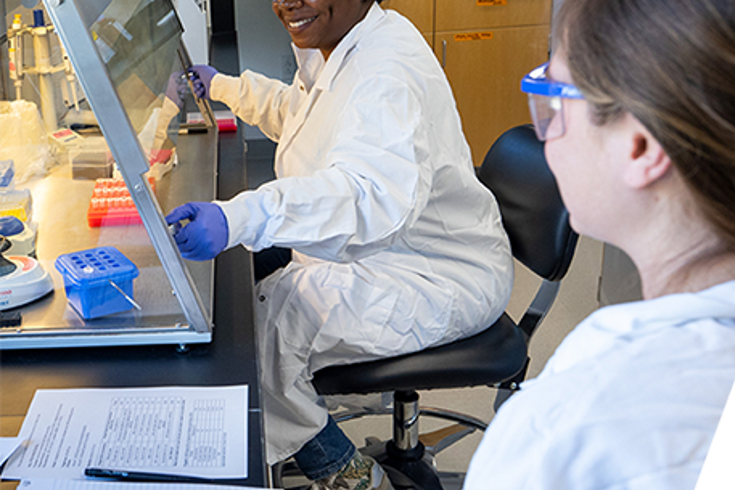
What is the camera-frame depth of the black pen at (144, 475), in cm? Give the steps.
Edges: (84, 472), (220, 483)
Real size across the view ≈ 17.7 cm
Size in pixels = √((220 − 84)² + (483 − 472)²) = 136 px
Focal length ≈ 820 px
Depth = focal length × real size / size in pixels = 820 × 17.7 / 136 = 106.7 cm
